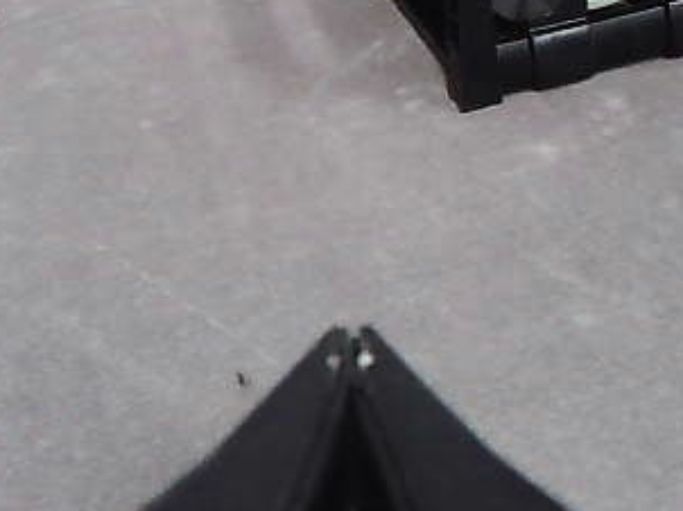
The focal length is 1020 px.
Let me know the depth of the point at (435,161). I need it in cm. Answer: Estimated at 34.2 cm.
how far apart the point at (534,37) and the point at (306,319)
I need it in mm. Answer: My estimate is 143 mm.
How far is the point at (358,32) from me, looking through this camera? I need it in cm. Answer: About 41.4 cm from the camera.
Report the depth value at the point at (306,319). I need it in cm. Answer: 29.1 cm or so.
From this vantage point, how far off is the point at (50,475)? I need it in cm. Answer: Maybe 25.8 cm.
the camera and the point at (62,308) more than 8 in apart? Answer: yep
